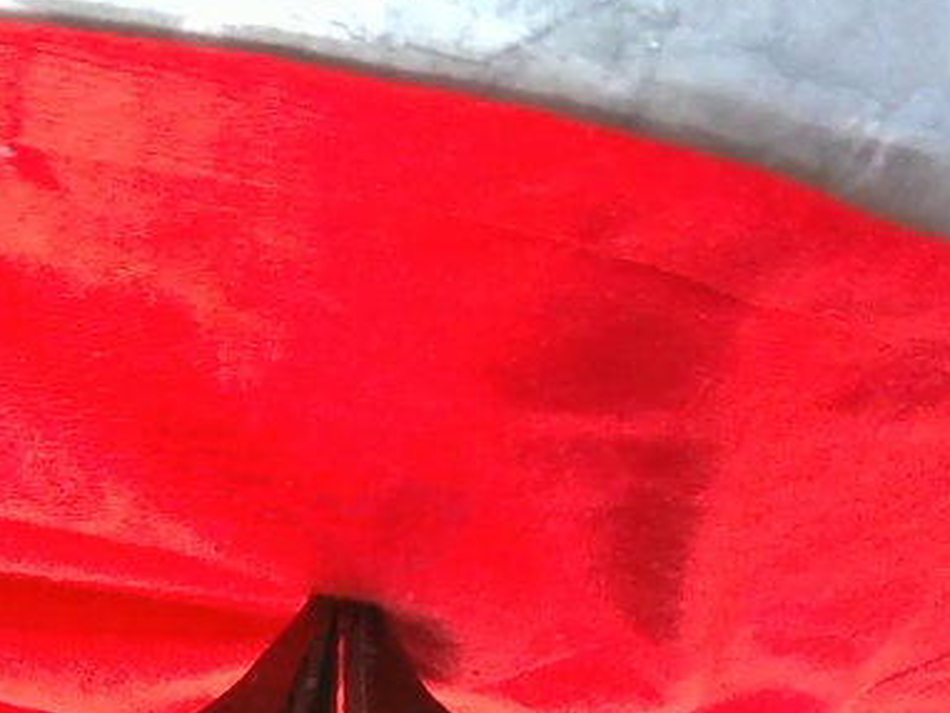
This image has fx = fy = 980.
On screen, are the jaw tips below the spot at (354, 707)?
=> no
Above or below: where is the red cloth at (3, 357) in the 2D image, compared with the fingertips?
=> above
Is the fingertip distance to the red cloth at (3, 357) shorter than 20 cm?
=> yes
